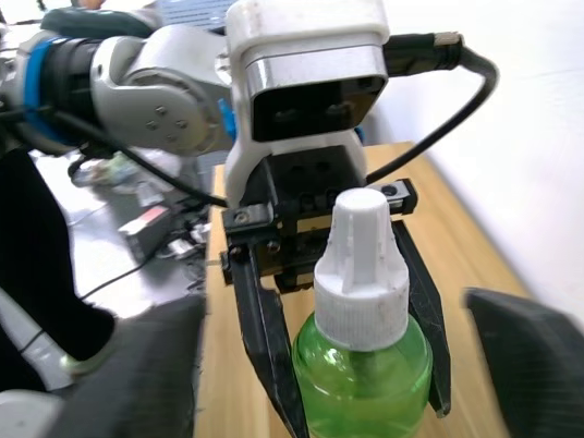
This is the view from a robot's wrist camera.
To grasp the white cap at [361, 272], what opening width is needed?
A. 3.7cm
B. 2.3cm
B
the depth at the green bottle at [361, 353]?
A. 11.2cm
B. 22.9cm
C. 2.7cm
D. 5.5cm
A
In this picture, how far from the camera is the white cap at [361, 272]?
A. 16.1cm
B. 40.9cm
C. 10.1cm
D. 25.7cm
C
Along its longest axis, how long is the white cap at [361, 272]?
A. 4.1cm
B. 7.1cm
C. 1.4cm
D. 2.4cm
A
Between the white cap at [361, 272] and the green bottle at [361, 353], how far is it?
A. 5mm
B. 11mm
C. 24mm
C
